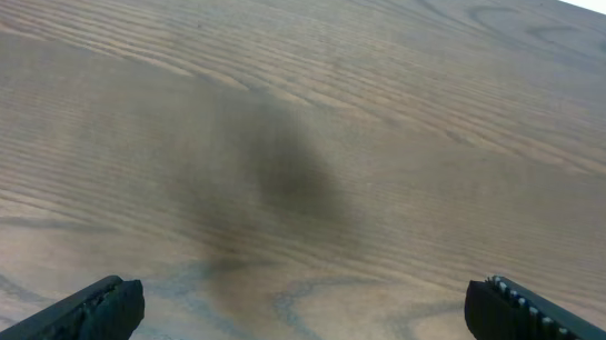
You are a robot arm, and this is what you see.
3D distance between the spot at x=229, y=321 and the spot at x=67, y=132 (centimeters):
23.5
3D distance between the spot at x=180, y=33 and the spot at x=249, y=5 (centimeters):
10.0
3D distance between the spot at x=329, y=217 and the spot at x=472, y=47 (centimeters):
34.7
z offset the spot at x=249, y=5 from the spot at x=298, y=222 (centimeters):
11.1
